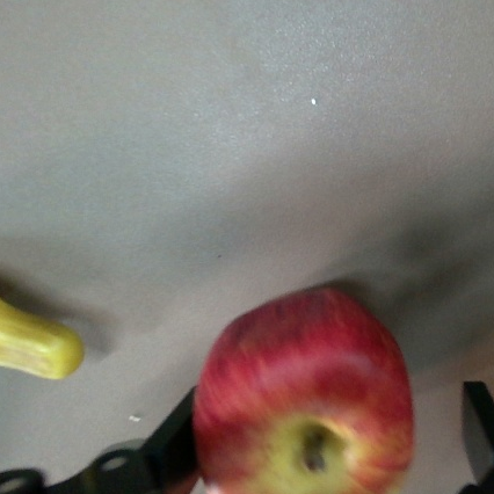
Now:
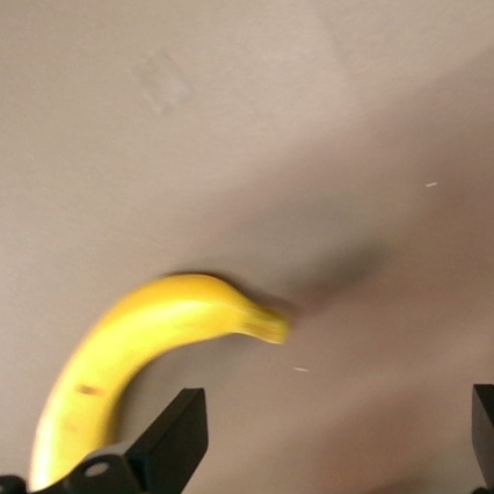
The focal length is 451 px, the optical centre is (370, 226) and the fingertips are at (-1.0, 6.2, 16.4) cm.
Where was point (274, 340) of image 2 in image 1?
[48, 372]
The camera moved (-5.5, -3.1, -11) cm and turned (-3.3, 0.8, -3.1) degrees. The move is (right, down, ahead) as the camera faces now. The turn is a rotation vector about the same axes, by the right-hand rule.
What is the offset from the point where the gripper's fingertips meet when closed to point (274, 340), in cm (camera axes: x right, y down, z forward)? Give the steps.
In image 1: (48, 372)
Lens distortion: small
Corrected for the turn = (48, 372) rotated by (3.3, -0.8, 3.1) degrees = (37, 328)
Parallax in x = 37 − 274 = -237 px
Pixels from centre = 37 − 370 = -333 px
Depth = (focal length × move right − pixels from centre × move ahead) ÷ parallax = (451 × (-5.5) − (-333) × (-11)) ÷ (-237) = (-2480.5 − 3663) ÷ (-237) = -6143.5 ÷ (-237) = 25.9 cm
Right of the camera = (x − centre x) × depth ÷ focal length = (274 − 370) × 25.9 ÷ 451 = -5.5 cm
Down from the camera = (y − centre y) × depth ÷ focal length = (340 − 226) × 25.9 ÷ 451 = 6.5 cm
Offset = (right, down, depth) − fingertips = (-5.5, 6.5, 25.9) − (-1.0, 6.2, 16.4) = (-4.5, 0.3, 9.5) cm
Would closing now pinch that exact spot? no
